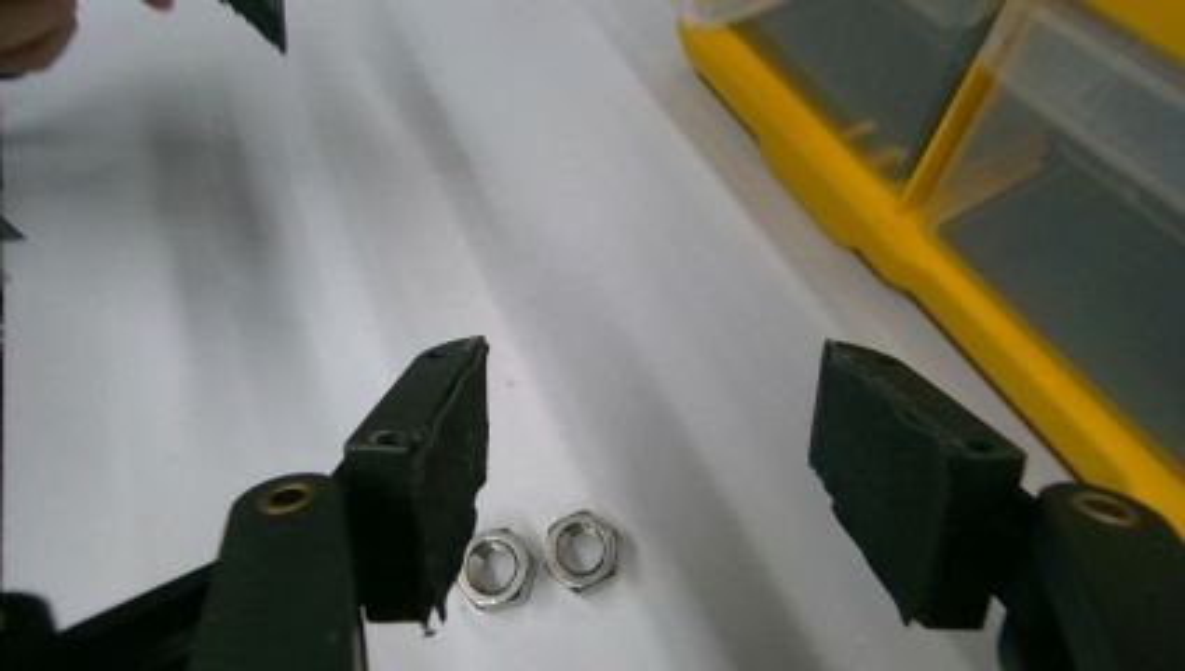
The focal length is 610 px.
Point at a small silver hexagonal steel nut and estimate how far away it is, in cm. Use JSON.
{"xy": [582, 580], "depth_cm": 17.6}
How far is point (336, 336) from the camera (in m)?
0.235
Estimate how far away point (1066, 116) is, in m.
0.133
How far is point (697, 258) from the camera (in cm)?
23.8
